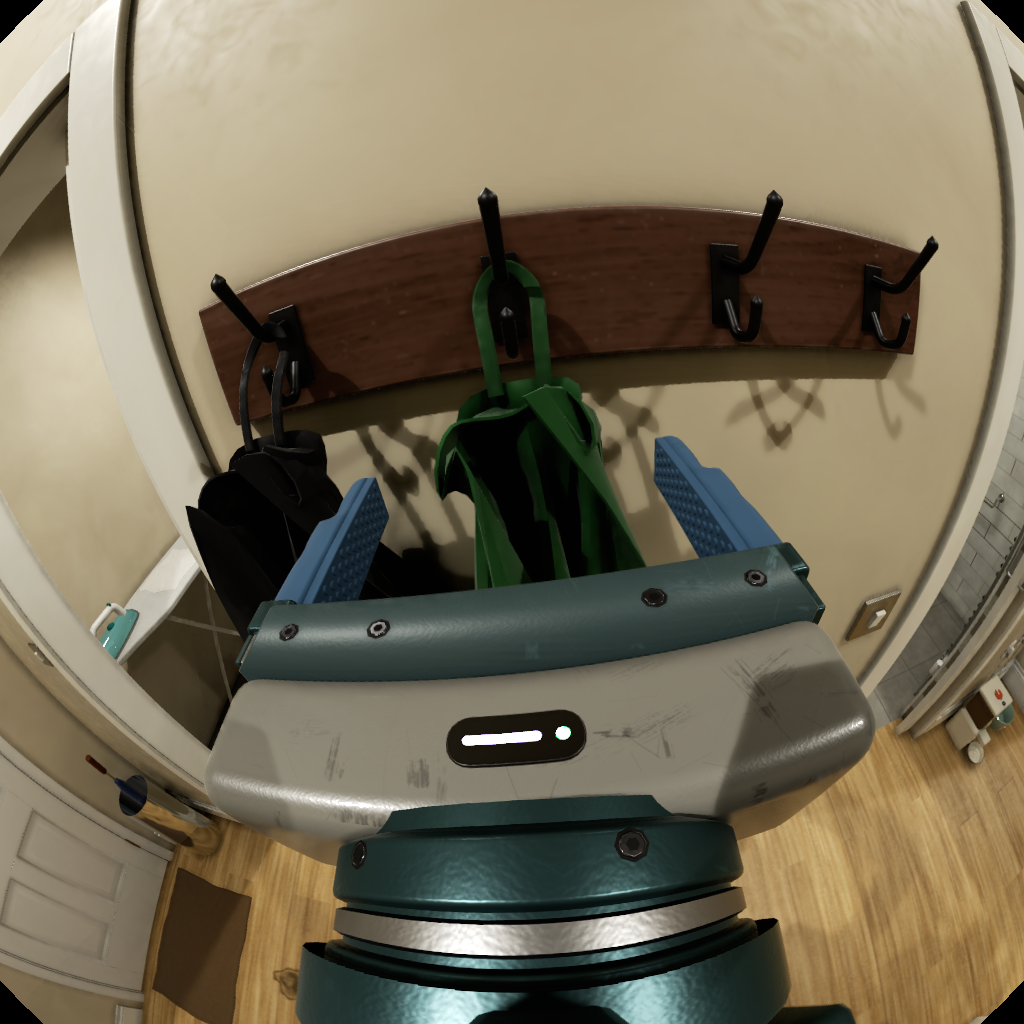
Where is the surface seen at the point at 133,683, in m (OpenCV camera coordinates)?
(-1.144, 0.519, 0.819)

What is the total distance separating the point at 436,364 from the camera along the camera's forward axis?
0.262 m

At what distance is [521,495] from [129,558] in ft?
6.914

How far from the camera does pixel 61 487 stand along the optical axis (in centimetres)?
99.2

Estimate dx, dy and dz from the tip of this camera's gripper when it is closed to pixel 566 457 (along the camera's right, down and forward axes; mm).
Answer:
(29, -17, 70)

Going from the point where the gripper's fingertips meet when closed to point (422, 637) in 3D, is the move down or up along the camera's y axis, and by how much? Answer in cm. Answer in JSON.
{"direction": "down", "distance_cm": 3.6}

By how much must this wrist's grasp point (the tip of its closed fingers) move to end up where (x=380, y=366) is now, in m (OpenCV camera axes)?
(-0.090, -0.084, 0.098)

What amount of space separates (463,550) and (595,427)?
204 millimetres

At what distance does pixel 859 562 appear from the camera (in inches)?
15.79

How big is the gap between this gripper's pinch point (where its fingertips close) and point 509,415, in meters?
0.060

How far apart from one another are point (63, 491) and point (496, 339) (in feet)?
6.499

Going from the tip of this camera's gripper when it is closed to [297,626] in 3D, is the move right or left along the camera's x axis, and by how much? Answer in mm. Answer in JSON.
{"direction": "left", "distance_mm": 46}

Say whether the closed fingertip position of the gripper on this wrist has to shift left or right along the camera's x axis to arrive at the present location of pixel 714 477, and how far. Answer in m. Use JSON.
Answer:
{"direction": "right", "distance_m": 0.063}

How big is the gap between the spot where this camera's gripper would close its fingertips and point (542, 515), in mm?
70

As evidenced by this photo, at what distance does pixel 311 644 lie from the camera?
0.071m

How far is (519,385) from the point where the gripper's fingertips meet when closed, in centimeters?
7.2

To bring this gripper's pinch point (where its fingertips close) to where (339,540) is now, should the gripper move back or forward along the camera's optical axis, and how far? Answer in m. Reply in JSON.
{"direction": "back", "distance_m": 0.038}

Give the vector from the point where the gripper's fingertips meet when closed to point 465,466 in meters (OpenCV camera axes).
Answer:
(-0.021, -0.005, 0.006)

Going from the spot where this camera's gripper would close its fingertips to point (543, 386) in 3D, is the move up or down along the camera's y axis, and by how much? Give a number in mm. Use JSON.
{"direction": "up", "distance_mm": 49}

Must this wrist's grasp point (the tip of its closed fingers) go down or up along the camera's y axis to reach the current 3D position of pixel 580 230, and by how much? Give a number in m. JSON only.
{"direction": "up", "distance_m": 0.159}
